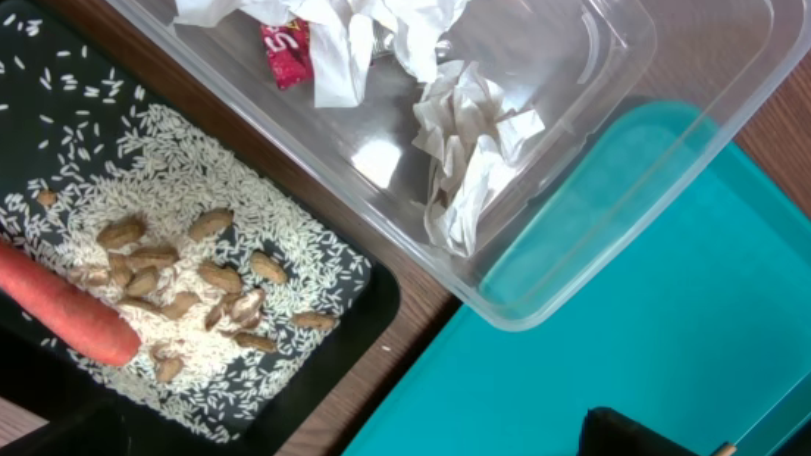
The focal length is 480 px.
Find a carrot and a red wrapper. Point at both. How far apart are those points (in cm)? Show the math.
Carrot: pixel (74, 314), depth ≈ 26.8 cm
Red wrapper: pixel (285, 38), depth ≈ 22.5 cm
Offset across the image ≈ 18.5 cm
Depth offset = 26.8 - 22.5 = 4.3 cm
Total distance = √(offset across the image² + depth offset²) = √(18.5² + 4.3²) = 19.0 cm
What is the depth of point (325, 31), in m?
0.222
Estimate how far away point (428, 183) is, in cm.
29.1
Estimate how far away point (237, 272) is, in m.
0.292
